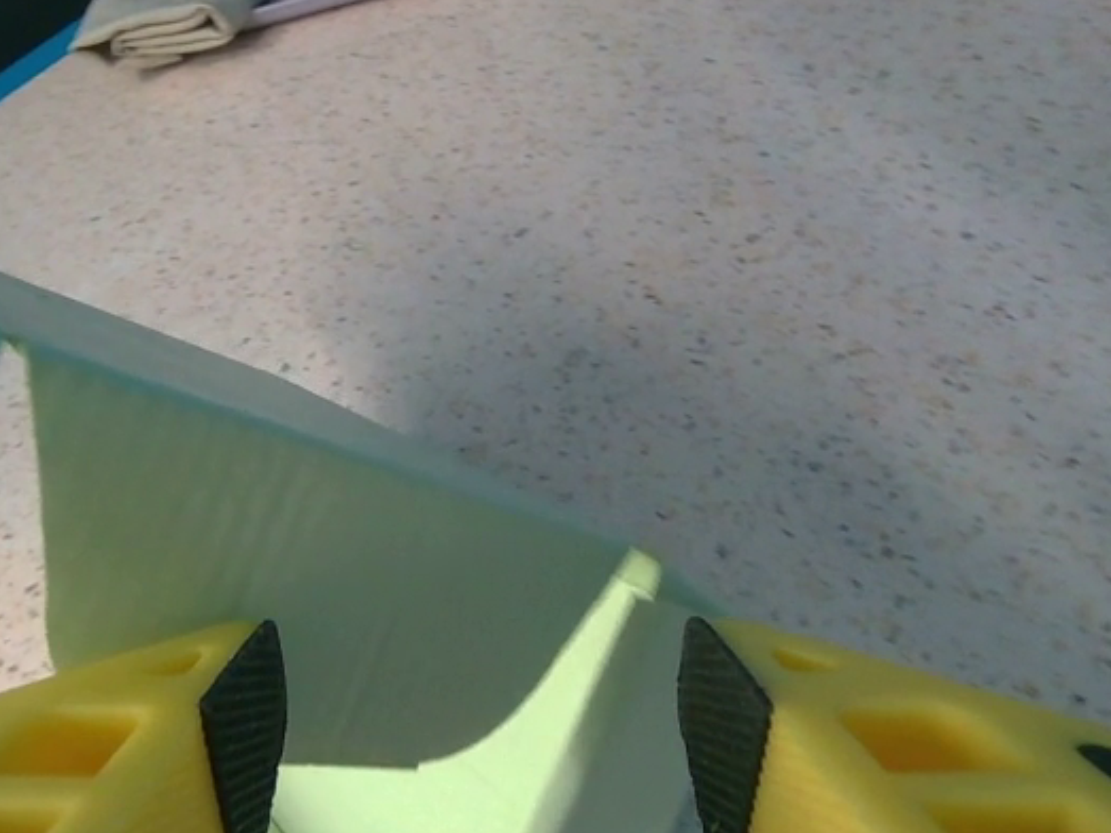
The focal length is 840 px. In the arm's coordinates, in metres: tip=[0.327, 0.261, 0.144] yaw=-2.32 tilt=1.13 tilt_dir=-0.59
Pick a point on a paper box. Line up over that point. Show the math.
Paper box: at (481, 651)
Going straight down, the gripper lands at: (667, 822)
Offset right in the picture ~ -0.009 m
Offset up in the picture ~ 0.010 m
Picture right, in the arm's axes = (cos(yaw), sin(yaw)) = (cos(-2.32), sin(-2.32)) = (-0.681, -0.732)
Picture up, in the arm's axes = (-sin(yaw), cos(yaw)) = (0.732, -0.681)
Move = offset right * picture right + offset up * picture up = -0.009 * (-0.681, -0.732) + 0.010 * (0.732, -0.681) = (0.013, 0.000) m
Goal = tip + move = (0.327, 0.261) + (0.013, 0.000) = (0.340, 0.261) m
Length of the move = sqrt(0.013**2 + 0.000**2) = 0.013 m
Lined up before moving (within 0.02 m)? 0.013 < 0.02, so yes
